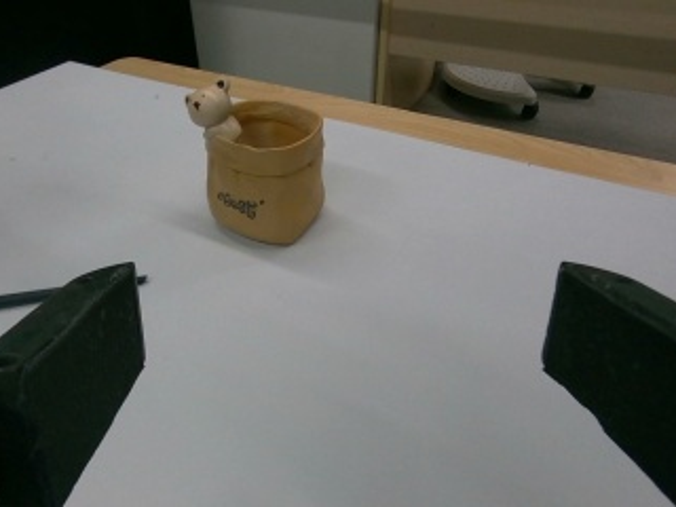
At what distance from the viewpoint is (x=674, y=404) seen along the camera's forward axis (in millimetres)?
72

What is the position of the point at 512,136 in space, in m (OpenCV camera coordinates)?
(0.177, -0.120, 0.482)

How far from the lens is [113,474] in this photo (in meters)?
0.199

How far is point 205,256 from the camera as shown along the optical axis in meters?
0.311

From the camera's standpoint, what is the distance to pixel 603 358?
84 mm

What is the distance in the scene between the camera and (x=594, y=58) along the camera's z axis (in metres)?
1.277

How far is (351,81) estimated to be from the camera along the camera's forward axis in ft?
5.116

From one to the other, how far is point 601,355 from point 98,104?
1.827 feet

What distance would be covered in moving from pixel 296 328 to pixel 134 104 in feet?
1.236

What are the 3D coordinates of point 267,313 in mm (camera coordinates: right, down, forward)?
(-43, 36, 274)

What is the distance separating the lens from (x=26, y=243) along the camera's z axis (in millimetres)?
318

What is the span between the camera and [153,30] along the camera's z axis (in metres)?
1.373

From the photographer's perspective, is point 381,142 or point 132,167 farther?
point 381,142

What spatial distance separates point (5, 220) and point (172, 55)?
4.341 ft

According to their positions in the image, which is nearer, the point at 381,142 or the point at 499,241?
the point at 499,241

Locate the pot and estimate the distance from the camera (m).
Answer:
[267, 176], 0.281 m

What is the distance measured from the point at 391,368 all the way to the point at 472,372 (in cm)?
4.2

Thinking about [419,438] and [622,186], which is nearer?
[419,438]
